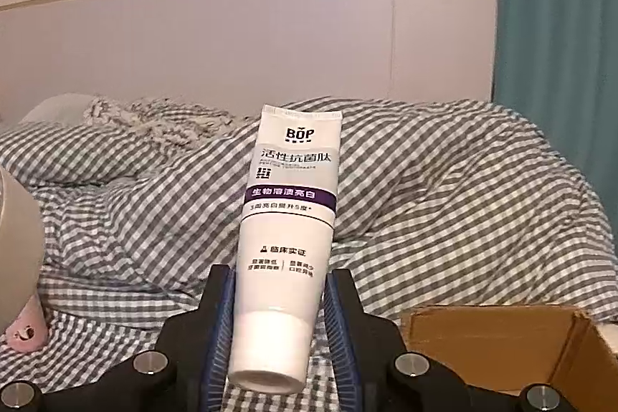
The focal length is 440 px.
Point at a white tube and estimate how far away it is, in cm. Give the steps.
Location: (290, 251)
Opposite edges: (238, 243), (328, 256)
Size in pixels = √((328 − 238)² + (256 − 243)²) = 91 px
Actual size ≈ 2.6 cm
Distance = focal length × actual size / size in pixels = 440 × 2.6 / 91 = 12.6 cm
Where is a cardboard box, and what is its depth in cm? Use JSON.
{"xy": [505, 348], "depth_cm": 44.5}
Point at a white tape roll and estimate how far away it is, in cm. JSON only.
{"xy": [3, 284], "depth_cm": 13.5}
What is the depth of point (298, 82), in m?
1.377
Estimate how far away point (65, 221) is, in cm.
64.5
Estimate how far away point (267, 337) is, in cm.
11.1
